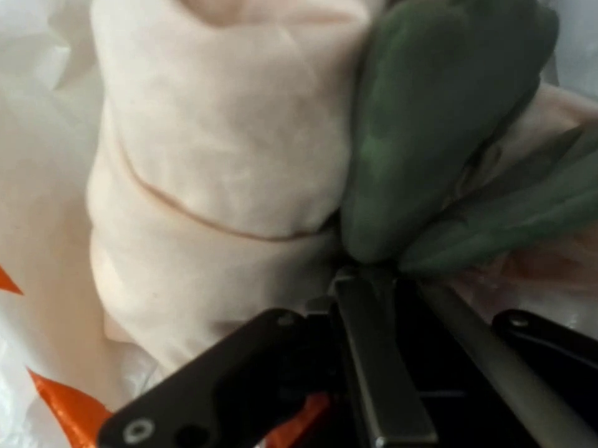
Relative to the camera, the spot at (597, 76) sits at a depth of six inches.
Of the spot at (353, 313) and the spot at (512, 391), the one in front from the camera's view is the spot at (512, 391).
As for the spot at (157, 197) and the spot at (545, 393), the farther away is the spot at (157, 197).
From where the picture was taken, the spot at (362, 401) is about three inches away.
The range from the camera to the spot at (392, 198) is four inches.
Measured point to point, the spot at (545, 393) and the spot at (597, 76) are five inches apart.
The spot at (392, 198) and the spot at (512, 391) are two inches apart.
